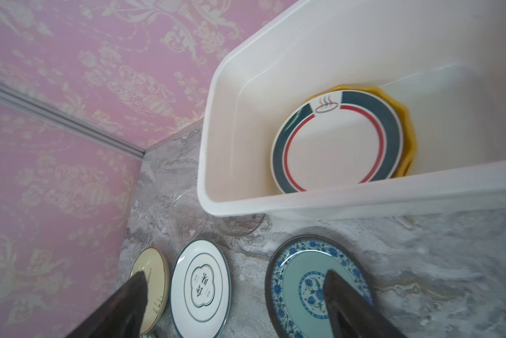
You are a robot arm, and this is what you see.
For it to be horizontally centred in the picture, the white teal-rimmed plate located at (338,143) would have to travel to the left.
To line the yellow scalloped plate located at (402,112) up with the gripper, the robot's other arm would have to move it in this image to the left.
Gripper direction (vertical, image) to get closer to the yellow scalloped plate located at (402,112): up.
